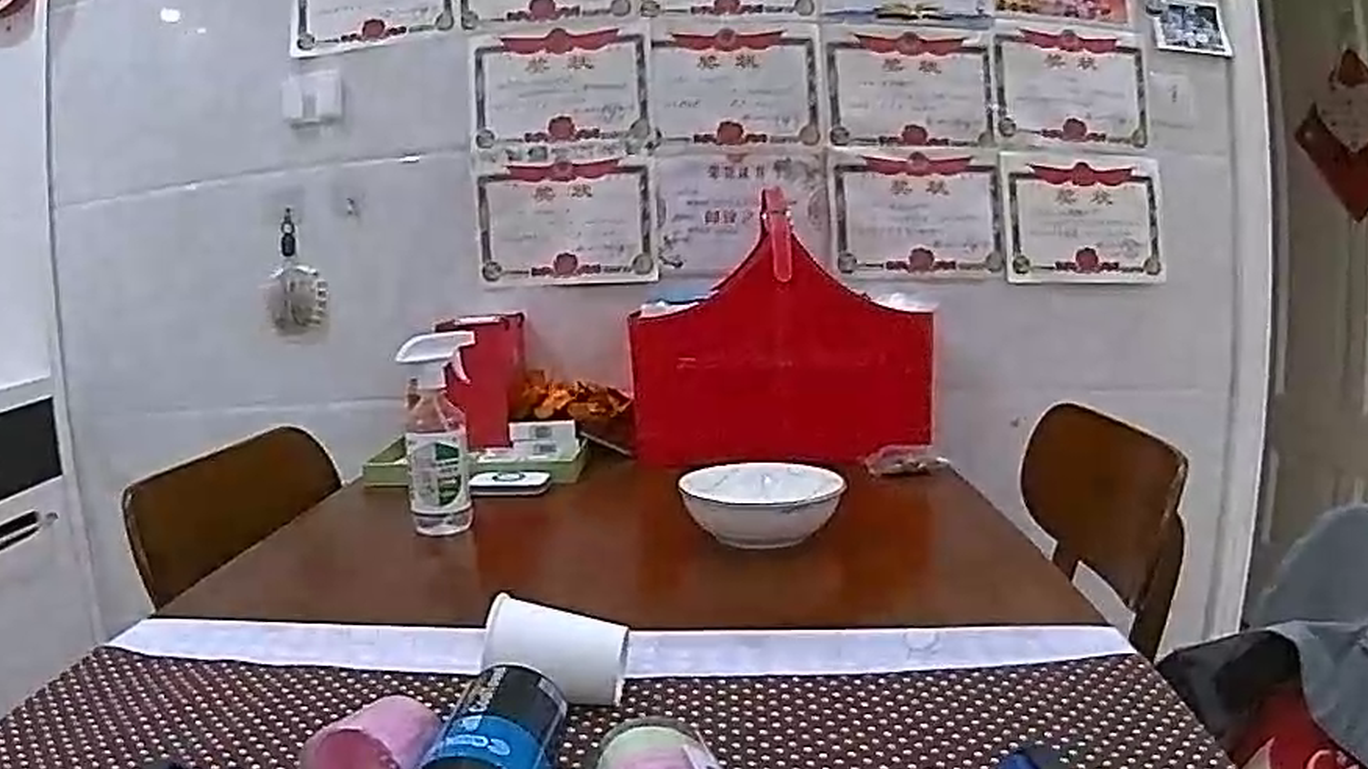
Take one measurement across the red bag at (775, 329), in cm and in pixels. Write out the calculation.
Actual size ≈ 42.3 cm
Opposite edges: (628, 333), (933, 325)
Apparent size = √((933 − 628)² + (333 − 325)²) = 305 px
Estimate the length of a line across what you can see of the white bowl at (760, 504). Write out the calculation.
Actual size ≈ 15.3 cm
Opposite edges: (684, 503), (837, 509)
Apparent size = √((837 − 684)² + (509 − 503)²) = 153 px
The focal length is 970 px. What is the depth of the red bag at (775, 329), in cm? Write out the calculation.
Depth = focal length × actual size ÷ apparent size = 970 × 42.3 ÷ 305 = 134.5 cm
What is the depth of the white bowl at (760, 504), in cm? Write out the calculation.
Depth = focal length × actual size ÷ apparent size = 970 × 15.3 ÷ 153 = 97.0 cm
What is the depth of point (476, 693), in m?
0.522
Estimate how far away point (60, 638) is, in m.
1.601
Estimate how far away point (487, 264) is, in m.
1.503
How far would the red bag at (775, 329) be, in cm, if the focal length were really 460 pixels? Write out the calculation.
Depth = focal length × actual size ÷ apparent size = 460 × 42.3 ÷ 305 = 63.8 cm
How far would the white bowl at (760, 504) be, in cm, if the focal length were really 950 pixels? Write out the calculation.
Depth = focal length × actual size ÷ apparent size = 950 × 15.3 ÷ 153 = 95.0 cm
